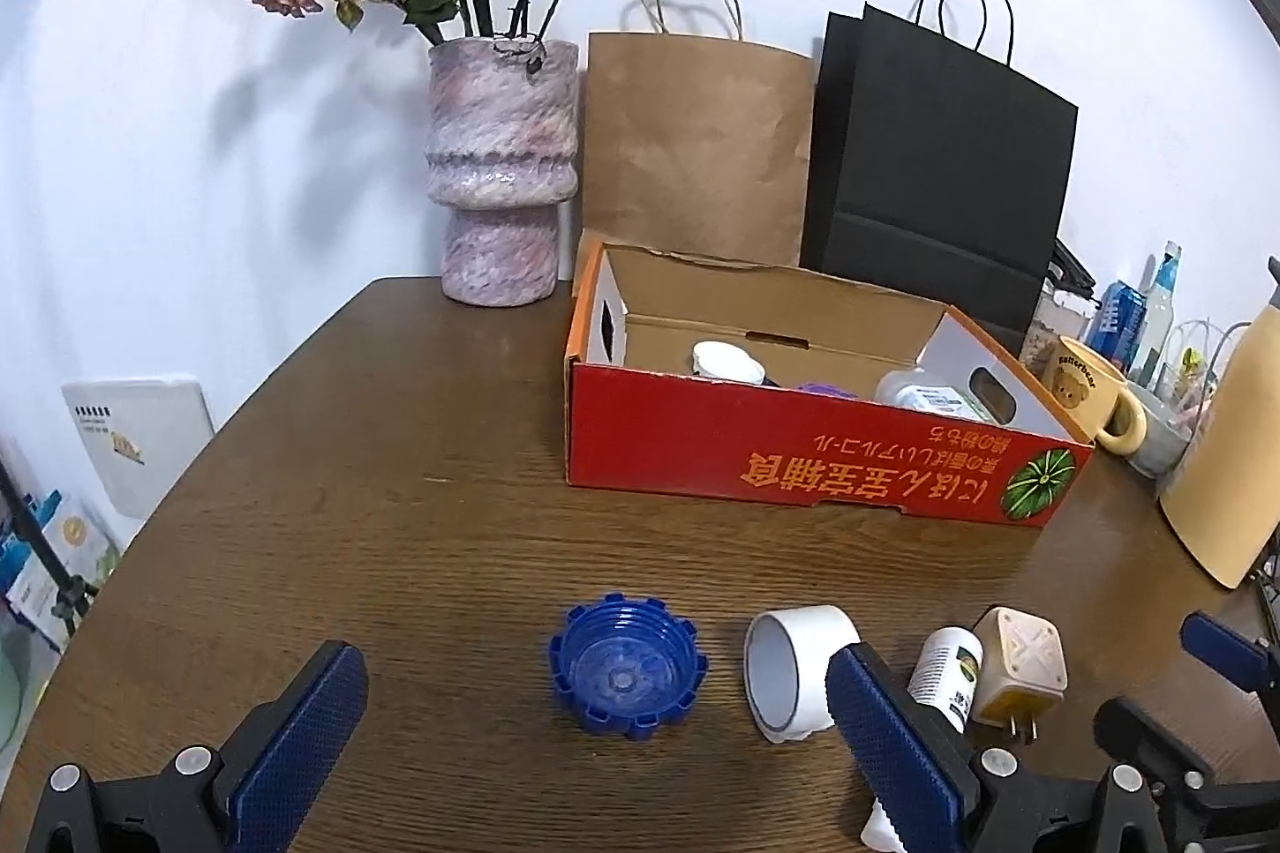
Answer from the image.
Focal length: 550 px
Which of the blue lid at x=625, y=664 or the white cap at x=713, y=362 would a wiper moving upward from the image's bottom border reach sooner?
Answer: The blue lid.
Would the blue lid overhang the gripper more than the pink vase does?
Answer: No.
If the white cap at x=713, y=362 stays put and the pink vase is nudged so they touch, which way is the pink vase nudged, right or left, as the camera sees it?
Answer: Right.
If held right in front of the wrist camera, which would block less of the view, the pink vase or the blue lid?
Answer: The blue lid.
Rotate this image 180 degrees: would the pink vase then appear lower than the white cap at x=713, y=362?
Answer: Yes.
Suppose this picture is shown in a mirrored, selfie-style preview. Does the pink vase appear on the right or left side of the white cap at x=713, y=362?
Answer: Right.
